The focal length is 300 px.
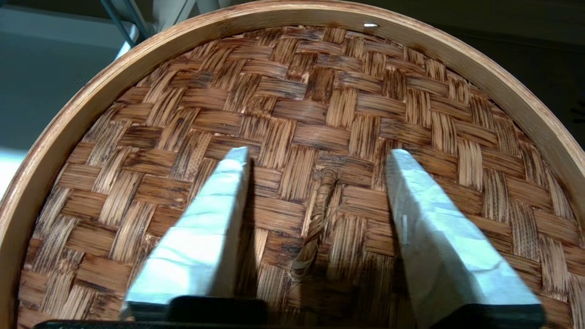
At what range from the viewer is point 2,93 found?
1.528ft

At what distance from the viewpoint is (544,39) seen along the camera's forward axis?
19.74 inches

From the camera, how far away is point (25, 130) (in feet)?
1.428

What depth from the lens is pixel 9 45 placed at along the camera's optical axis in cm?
50.9

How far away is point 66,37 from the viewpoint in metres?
0.515

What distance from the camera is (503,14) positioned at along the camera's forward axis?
50.1 cm

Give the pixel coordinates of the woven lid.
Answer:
(320,114)

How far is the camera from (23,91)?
46.6 centimetres

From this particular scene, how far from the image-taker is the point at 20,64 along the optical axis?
19.32 inches

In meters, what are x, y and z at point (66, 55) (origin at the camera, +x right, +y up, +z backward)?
(-0.385, 0.193, -0.496)

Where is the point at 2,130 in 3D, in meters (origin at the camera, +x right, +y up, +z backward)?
(-0.433, 0.059, -0.437)
